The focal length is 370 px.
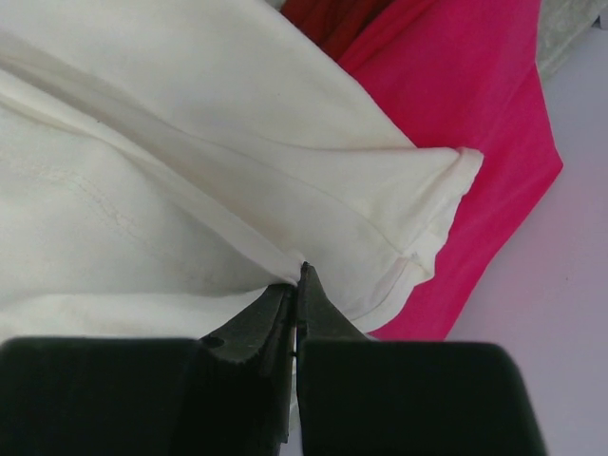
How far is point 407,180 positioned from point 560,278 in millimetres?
225

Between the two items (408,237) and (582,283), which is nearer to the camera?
(408,237)

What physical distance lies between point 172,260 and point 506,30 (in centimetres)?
18.7

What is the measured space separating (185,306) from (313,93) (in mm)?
101

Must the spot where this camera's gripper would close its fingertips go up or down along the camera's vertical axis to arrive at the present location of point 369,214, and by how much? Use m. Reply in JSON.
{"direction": "up", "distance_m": 0.024}

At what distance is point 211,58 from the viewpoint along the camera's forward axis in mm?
135

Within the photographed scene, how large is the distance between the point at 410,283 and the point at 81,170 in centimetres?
17.0

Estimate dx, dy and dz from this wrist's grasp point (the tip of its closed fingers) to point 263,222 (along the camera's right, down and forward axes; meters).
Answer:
(-0.015, -0.020, 0.011)

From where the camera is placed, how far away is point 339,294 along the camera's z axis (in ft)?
0.611

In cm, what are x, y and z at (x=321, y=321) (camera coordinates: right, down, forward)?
(0.2, 2.2, 8.8)

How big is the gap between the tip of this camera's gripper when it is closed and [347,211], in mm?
41

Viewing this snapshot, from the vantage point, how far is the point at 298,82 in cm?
14.9

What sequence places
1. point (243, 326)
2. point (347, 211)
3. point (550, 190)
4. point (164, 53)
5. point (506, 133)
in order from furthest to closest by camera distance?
point (550, 190)
point (506, 133)
point (347, 211)
point (164, 53)
point (243, 326)

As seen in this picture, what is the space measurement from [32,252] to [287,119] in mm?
105

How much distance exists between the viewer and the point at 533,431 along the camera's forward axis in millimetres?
30

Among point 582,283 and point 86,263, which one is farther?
point 582,283

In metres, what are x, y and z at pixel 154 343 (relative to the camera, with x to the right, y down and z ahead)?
(-0.014, 0.011, 0.034)

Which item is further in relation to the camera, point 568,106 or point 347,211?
point 568,106

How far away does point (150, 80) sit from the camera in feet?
0.431

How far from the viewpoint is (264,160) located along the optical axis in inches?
5.96

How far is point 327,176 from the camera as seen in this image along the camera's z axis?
0.163 m

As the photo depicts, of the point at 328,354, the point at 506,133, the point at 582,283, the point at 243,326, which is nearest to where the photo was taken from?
the point at 328,354

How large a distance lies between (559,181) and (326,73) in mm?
292

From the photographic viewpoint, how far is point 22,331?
0.141 meters

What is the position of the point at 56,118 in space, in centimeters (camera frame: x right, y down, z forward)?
(-8.4, -3.5, 12.2)

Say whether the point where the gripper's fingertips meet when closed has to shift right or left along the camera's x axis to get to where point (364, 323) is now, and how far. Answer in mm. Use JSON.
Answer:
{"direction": "right", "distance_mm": 35}

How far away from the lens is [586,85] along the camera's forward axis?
348 millimetres
